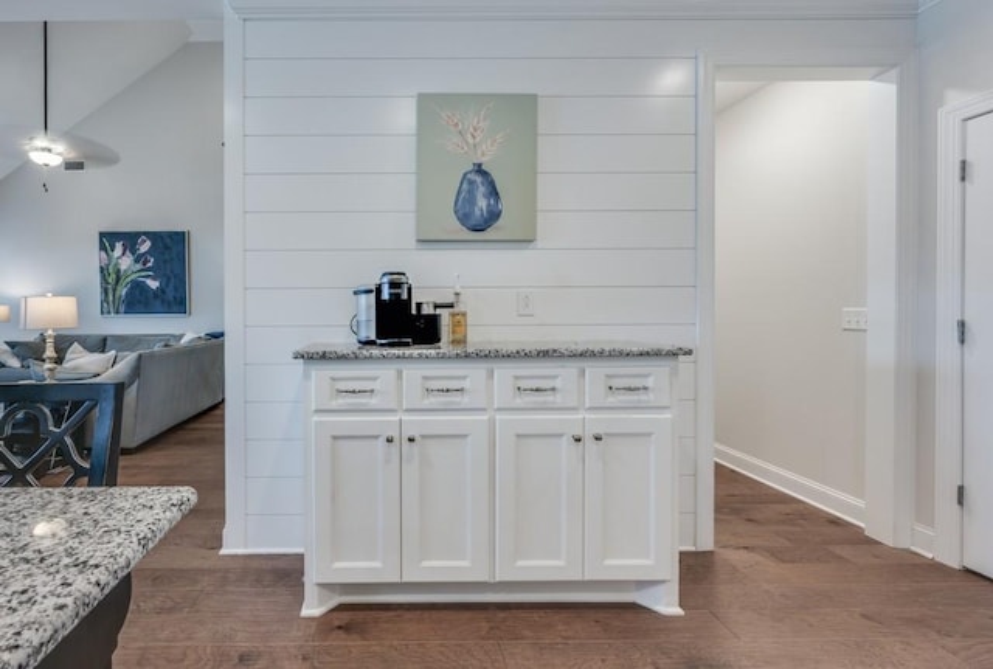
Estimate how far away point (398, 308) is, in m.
2.299
